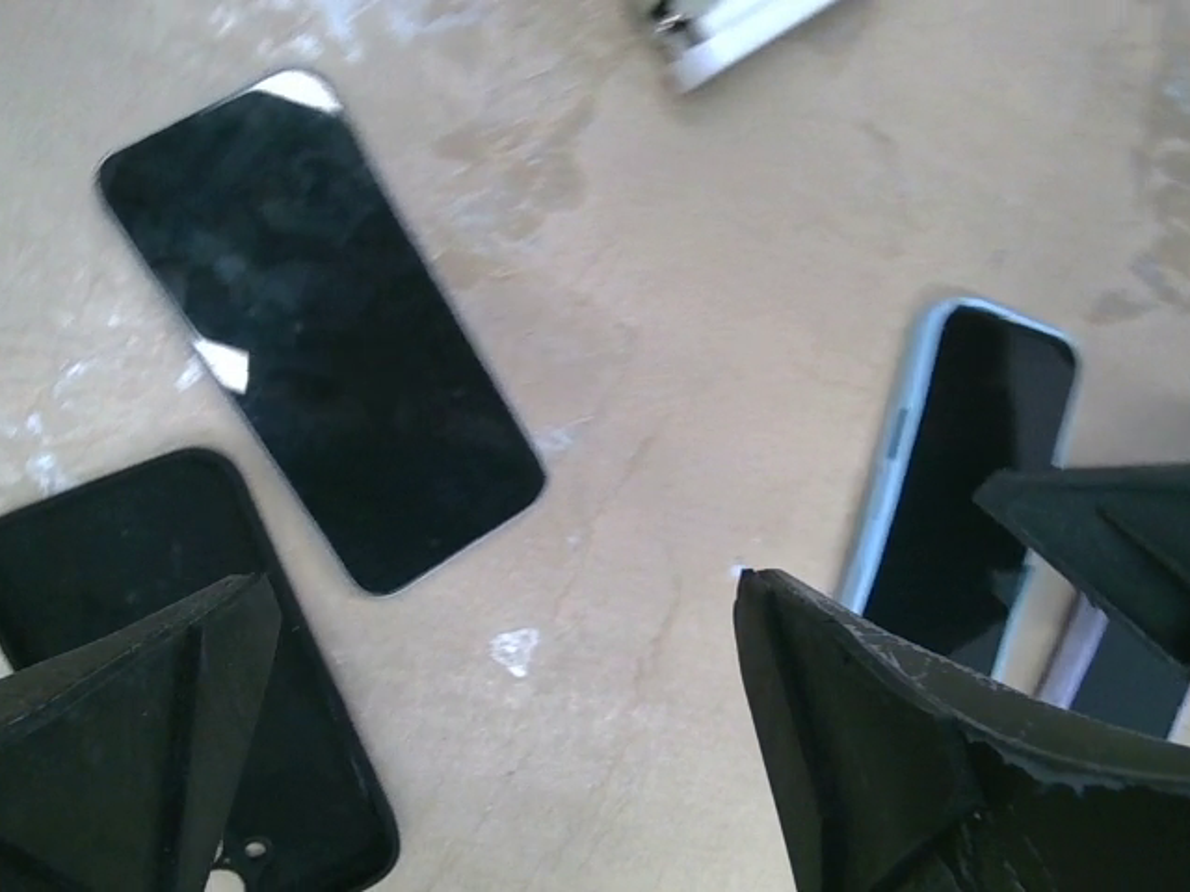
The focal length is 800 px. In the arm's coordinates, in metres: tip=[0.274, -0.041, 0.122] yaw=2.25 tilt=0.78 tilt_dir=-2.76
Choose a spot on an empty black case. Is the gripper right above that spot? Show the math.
Empty black case: pixel (103, 558)
Where the gripper would land: (431, 506)
Error right in the image ≈ -0.092 m
Error up in the image ≈ -0.012 m
Image right, in the arm's axes = (cos(yaw), sin(yaw)) = (cos(2.25), sin(2.25)) = (-0.628, 0.778)
Image up, in the arm's axes = (-sin(yaw), cos(yaw)) = (-0.778, -0.628)
Move = error right · image right + error up · image up = -0.092 · (-0.628, 0.778) + (-0.012) · (-0.778, -0.628) = (0.067, -0.064) m
New position = tip + move = (0.274, -0.041) + (0.067, -0.064) = (0.341, -0.105) m
Length of the move = √(0.067² + (-0.064)²) = 0.093 m
Lined up (within 0.02 m)? 0.093 ≥ 0.02, so no
